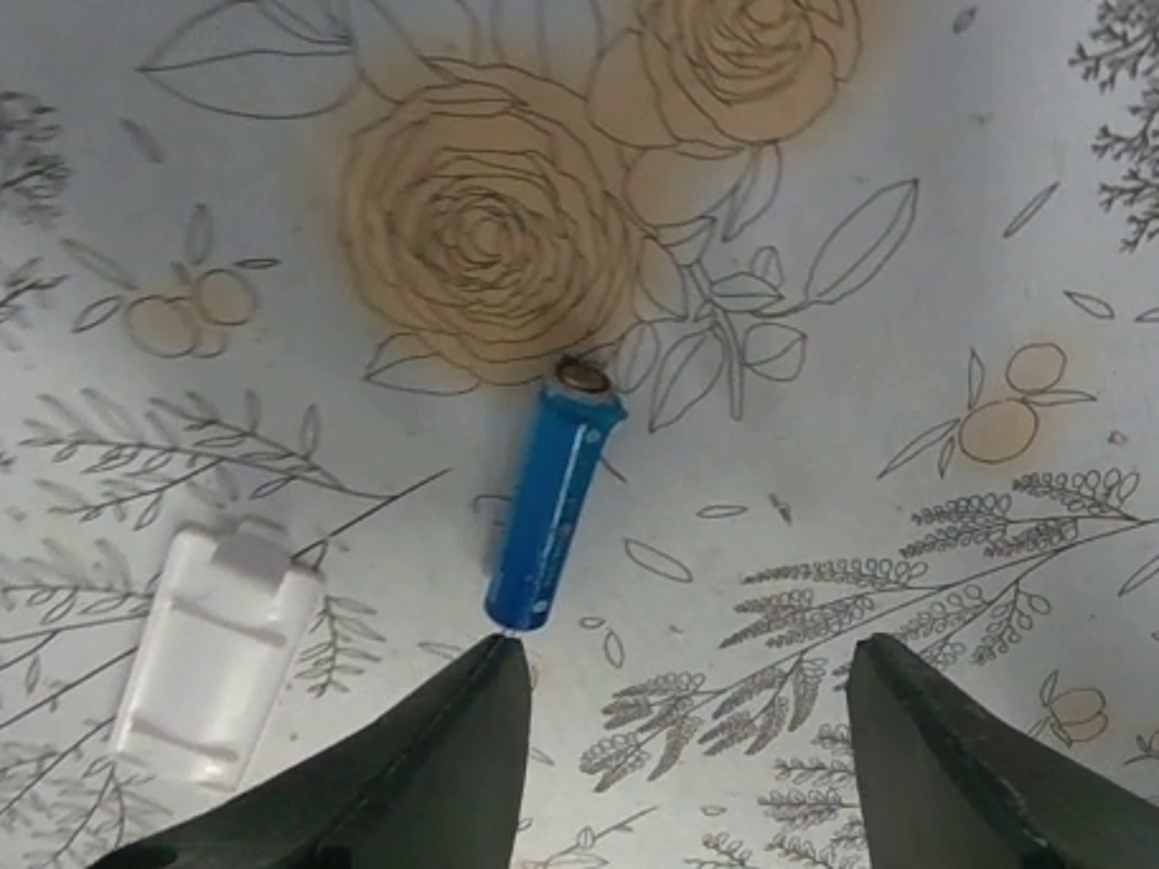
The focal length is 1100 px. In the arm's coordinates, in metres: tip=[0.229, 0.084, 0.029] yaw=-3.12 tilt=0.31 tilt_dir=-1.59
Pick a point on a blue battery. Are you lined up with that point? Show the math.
Blue battery: pixel (575, 410)
Going straight down, the gripper lands at: (687, 545)
Offset right in the image ≈ -0.015 m
Offset up in the image ≈ 0.028 m
Image right, in the arm's axes = (cos(yaw), sin(yaw)) = (cos(-3.12), sin(-3.12)) = (-1.000, -0.022)
Image up, in the arm's axes = (-sin(yaw), cos(yaw)) = (0.022, -1.000)
Move = offset right × image right + offset up × image up = -0.015 × (-1.000, -0.022) + 0.028 × (0.022, -1.000) = (0.016, -0.028) m
Target = tip + move = (0.229, 0.084) + (0.016, -0.028) = (0.245, 0.056) m
Length of the move = √(0.016² + (-0.028)²) = 0.032 m
Lined up (within 0.02 m)? 0.032 ≥ 0.02, so no
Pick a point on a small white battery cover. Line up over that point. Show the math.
Small white battery cover: pixel (237, 600)
Going straight down, the gripper lands at: (687, 545)
Offset right in the image ≈ -0.072 m
Offset up in the image ≈ -0.007 m
Image right, in the arm's axes = (cos(yaw), sin(yaw)) = (cos(-3.12), sin(-3.12)) = (-1.000, -0.022)
Image up, in the arm's axes = (-sin(yaw), cos(yaw)) = (0.022, -1.000)
Move = offset right × image right + offset up × image up = -0.072 × (-1.000, -0.022) + (-0.007) × (0.022, -1.000) = (0.072, 0.009) m
Target = tip + move = (0.229, 0.084) + (0.072, 0.009) = (0.301, 0.093) m
Length of the move = √(0.072² + 0.009²) = 0.073 m
Lined up before moving (within 0.02 m)? 0.073 ≥ 0.02, so no
